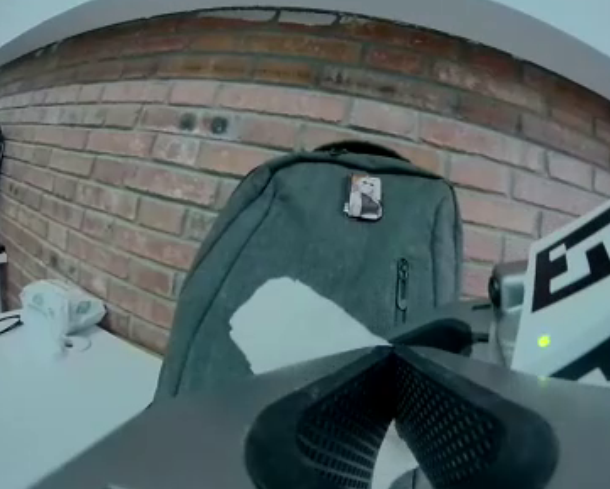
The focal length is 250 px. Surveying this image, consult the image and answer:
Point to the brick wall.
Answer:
[100, 139]

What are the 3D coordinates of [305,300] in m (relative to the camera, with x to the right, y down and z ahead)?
(-0.001, 0.034, 0.157)

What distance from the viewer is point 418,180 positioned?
290 millimetres

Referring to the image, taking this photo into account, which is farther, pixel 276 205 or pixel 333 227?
pixel 276 205

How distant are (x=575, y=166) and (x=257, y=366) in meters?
0.568

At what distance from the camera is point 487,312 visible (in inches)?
5.02

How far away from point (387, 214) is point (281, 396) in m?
0.236

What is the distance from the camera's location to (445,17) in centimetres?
26.3

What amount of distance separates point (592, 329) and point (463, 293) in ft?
1.179

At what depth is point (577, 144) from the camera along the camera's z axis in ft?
0.899

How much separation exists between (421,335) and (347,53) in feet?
1.492

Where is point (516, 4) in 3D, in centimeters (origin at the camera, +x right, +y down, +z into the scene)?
(25.8, -33.8, 18.1)

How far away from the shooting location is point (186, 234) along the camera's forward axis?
46.1cm

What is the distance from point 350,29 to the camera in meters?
0.374

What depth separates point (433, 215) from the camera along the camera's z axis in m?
0.251

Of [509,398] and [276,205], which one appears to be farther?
[276,205]

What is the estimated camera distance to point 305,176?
0.317 m
